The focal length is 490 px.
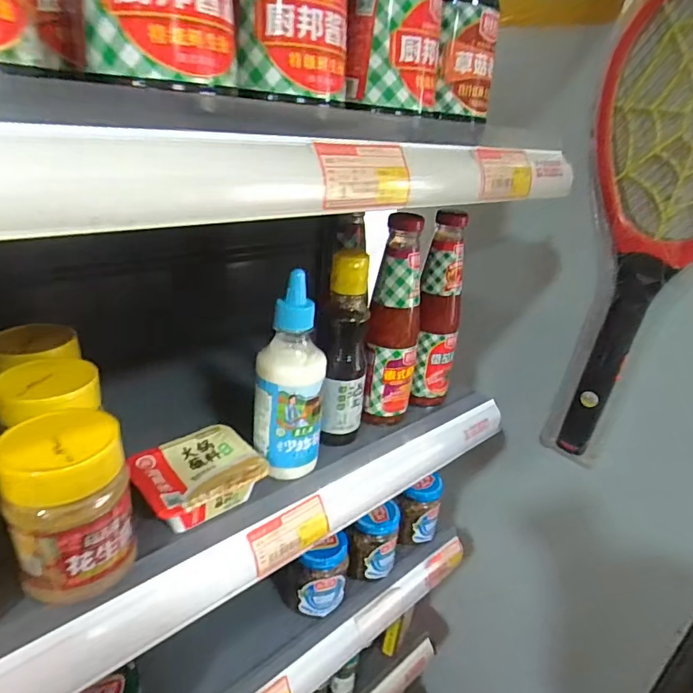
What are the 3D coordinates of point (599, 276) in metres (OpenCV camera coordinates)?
(0.312, -0.087, 0.600)

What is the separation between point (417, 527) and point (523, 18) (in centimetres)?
67.2

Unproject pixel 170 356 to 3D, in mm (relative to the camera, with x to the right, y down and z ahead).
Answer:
(-231, 13, 639)

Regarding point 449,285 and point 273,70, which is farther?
point 449,285

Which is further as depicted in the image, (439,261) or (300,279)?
(439,261)

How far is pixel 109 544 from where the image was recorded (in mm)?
296

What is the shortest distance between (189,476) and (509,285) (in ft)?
1.807

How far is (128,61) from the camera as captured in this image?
21.6 centimetres

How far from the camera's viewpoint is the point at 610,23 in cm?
54.9

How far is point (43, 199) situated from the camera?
0.202 metres

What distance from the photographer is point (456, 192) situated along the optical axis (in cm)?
36.9

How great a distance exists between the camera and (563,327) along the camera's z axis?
0.653 m

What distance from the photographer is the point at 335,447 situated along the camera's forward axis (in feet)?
1.551

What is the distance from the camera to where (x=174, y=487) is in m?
0.362

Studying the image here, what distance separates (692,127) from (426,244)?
12.03 inches

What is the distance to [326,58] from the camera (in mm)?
282

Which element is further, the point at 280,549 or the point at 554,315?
the point at 554,315

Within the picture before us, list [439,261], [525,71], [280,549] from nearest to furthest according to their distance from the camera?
1. [280,549]
2. [439,261]
3. [525,71]

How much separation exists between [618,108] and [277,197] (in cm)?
49.5

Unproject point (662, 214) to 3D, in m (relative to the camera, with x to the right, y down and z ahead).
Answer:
(0.348, -0.145, 0.537)

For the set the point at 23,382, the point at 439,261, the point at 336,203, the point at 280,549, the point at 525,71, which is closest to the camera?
the point at 336,203

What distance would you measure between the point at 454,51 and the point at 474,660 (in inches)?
41.04

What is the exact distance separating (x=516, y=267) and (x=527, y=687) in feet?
2.467
